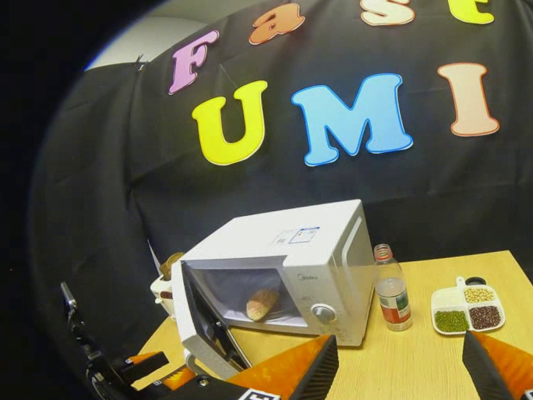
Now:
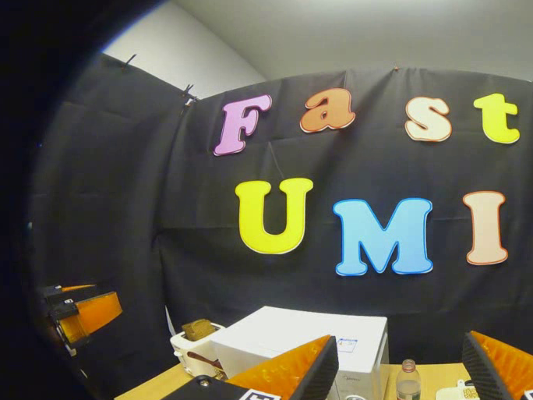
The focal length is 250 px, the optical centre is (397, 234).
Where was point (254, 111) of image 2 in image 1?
[202, 46]
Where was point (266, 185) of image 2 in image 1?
[221, 100]
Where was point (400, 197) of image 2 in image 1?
[365, 76]
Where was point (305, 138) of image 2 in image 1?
[255, 49]
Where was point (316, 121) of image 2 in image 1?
[265, 33]
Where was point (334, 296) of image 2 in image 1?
[307, 191]
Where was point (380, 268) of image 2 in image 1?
[353, 150]
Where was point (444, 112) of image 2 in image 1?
[404, 2]
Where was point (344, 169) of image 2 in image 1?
[298, 63]
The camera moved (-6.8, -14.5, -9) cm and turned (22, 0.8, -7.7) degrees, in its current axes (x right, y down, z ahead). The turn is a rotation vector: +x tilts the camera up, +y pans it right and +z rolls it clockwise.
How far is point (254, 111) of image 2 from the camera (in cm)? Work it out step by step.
Same point in image 1: (202, 46)
Lens distortion: too large to triangulate
Estimated depth ≈ 86.2 cm
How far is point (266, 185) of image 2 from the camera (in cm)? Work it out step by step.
Same point in image 1: (221, 100)
Lens distortion: too large to triangulate
Estimated depth ≈ 86.4 cm
